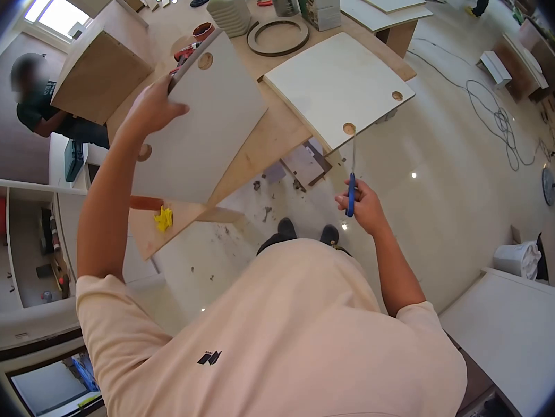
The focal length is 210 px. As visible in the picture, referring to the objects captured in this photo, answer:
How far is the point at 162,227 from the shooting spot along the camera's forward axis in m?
0.673

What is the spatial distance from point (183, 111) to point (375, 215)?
42.1 cm

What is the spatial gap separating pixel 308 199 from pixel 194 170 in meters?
0.733

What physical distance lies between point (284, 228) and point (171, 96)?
1073 millimetres

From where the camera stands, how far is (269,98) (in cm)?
62.2

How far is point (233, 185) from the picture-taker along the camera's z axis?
2.072 feet

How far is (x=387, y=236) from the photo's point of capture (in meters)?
0.397

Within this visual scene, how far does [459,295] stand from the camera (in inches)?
46.75

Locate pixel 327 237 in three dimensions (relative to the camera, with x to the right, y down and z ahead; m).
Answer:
(0.306, 0.177, 1.290)

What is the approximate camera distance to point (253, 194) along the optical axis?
1.430 metres

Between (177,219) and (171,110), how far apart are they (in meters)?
0.463

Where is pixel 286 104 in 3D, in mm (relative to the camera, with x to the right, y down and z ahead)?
(27, -321, 604)

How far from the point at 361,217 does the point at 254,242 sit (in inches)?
42.65

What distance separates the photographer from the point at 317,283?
0.307m

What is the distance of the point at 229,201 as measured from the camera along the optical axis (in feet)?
4.746

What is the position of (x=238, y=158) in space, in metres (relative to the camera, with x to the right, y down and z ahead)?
(-0.119, -0.152, 0.630)

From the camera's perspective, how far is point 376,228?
413mm

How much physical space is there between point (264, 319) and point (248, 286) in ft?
0.225
